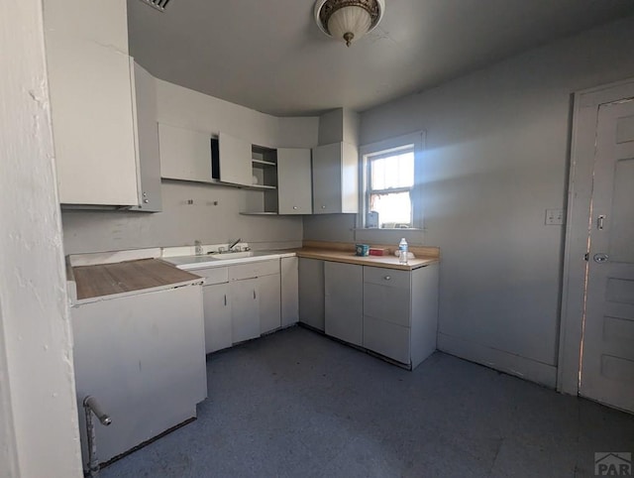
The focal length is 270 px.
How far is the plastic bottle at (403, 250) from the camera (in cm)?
251.6
